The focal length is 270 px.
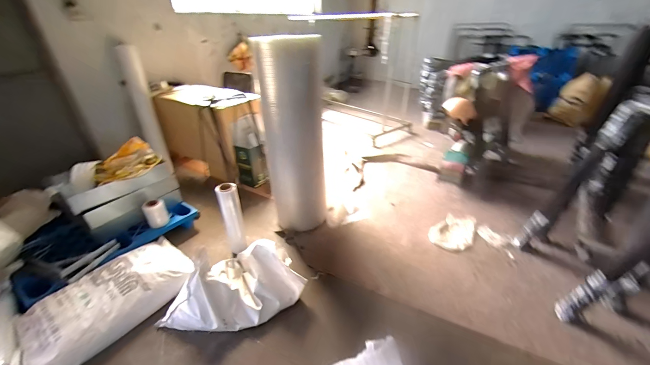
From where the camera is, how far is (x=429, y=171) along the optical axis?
258.7cm

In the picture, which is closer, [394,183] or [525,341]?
[525,341]

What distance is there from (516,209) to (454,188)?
48.4 centimetres

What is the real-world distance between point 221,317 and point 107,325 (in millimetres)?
546

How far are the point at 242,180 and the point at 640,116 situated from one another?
264.0cm

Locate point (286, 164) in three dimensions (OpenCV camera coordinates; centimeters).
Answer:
(-26.8, -12.4, 190.5)

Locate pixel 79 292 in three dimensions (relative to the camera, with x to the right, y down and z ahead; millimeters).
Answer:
(-1253, 561, 1401)

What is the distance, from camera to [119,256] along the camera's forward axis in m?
1.629

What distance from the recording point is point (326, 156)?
297.6 cm

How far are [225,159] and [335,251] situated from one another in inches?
49.12

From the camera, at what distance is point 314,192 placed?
2.015m

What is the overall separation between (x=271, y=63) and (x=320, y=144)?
0.602 meters

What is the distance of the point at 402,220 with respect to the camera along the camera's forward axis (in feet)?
7.220

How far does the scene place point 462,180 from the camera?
2.443m

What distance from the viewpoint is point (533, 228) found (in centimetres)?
184.5

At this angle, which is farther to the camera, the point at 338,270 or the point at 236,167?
the point at 236,167

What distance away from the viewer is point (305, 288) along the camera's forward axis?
5.020ft

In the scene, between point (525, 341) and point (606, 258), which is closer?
point (525, 341)

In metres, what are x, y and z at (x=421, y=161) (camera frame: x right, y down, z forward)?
(0.943, -0.201, 2.680)

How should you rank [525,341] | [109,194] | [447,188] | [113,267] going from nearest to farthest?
[525,341]
[113,267]
[109,194]
[447,188]

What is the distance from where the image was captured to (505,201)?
226.8 cm

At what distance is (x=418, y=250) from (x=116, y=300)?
178.7 centimetres

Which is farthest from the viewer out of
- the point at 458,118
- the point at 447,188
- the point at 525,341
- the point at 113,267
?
the point at 447,188
